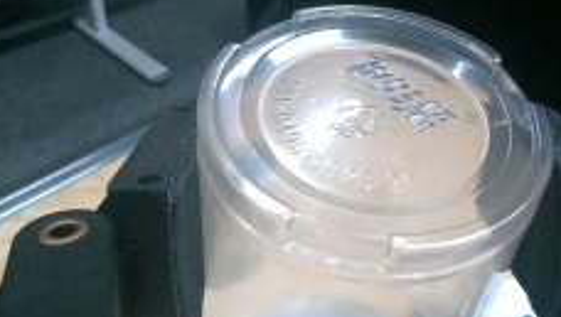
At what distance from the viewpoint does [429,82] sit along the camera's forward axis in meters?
0.089

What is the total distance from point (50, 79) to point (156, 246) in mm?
1649

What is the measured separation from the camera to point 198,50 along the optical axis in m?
1.729

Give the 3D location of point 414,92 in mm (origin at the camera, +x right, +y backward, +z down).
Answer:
(22, -88, -11)

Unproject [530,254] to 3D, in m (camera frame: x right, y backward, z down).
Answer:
(0.041, -0.088, 0.016)

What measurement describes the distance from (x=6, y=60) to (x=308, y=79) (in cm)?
179.7

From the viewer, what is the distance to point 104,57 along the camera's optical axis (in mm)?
1674

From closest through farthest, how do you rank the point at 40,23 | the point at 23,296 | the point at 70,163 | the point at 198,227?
the point at 23,296, the point at 198,227, the point at 70,163, the point at 40,23

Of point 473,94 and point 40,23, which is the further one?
point 40,23

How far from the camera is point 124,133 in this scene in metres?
1.400

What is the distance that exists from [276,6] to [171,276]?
1542 mm

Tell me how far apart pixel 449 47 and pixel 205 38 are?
1.768 m

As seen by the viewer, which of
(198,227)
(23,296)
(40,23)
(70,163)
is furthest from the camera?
(40,23)

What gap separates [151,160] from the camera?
0.082 meters

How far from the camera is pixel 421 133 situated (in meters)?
0.082

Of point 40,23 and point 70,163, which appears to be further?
point 40,23

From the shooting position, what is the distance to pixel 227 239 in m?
0.080

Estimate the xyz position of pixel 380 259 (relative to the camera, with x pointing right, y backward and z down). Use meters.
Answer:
(0.013, -0.070, 0.013)

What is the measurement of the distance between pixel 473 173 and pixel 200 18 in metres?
1.915

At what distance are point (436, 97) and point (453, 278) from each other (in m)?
0.030

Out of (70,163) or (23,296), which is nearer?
(23,296)

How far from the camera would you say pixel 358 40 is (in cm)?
9.5

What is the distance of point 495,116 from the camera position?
8.4 cm
